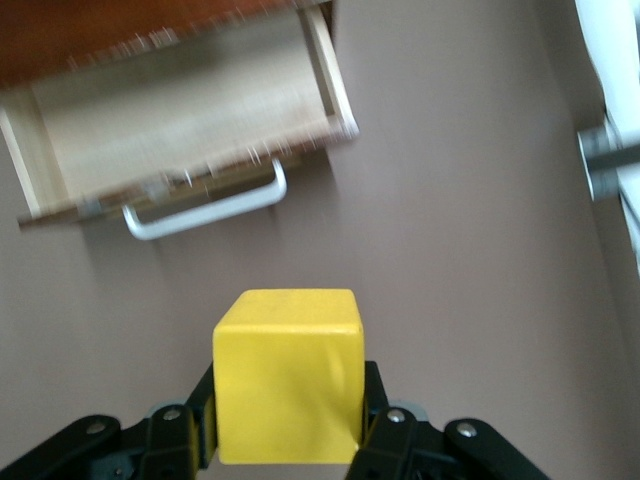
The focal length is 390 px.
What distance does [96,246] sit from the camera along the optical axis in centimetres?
54.4

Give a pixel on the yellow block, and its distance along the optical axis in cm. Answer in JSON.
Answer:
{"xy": [288, 375], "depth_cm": 13.2}

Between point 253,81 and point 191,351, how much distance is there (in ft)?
1.218

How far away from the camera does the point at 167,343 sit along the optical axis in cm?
54.7

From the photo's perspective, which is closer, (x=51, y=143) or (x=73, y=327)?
(x=51, y=143)

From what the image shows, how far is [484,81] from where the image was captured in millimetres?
539

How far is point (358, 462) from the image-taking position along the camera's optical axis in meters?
0.089

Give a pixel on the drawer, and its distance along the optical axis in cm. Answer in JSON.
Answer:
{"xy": [181, 124], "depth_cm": 41.6}

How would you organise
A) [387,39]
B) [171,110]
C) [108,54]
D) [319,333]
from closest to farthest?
[319,333], [108,54], [171,110], [387,39]

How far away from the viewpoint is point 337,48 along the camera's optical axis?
53.8 cm

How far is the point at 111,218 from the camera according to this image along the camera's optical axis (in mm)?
543

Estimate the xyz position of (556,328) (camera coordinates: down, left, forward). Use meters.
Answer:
(0.124, -0.333, 0.546)

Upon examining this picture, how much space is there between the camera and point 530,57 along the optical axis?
1.767 ft

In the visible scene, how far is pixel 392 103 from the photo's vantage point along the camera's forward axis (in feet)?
1.771

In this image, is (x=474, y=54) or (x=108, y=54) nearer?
(x=108, y=54)

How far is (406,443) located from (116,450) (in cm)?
8.0

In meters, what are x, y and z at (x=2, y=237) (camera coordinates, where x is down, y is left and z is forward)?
(-0.006, 0.454, 0.544)

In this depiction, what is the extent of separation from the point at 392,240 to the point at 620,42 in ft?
1.281

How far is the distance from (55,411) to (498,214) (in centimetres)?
69.1
